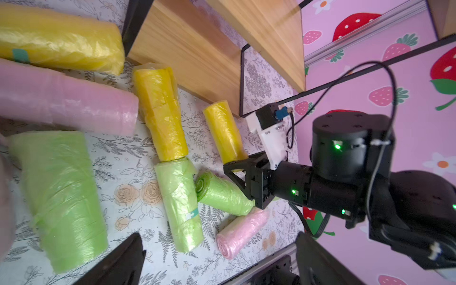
Along the image's vertical axis, the green roll near x=57, y=181 is displaced from the pink roll near x=43, y=96 in this direction: down.
From the pink roll near x=43, y=96, the spot where the yellow roll near x=224, y=130 is lies, in the camera's frame, 0.185 m right, 0.019 m down and 0.132 m forward.
Which way the green roll near x=57, y=181 moves to reach the yellow roll near x=224, y=130, left or right in the image: right.
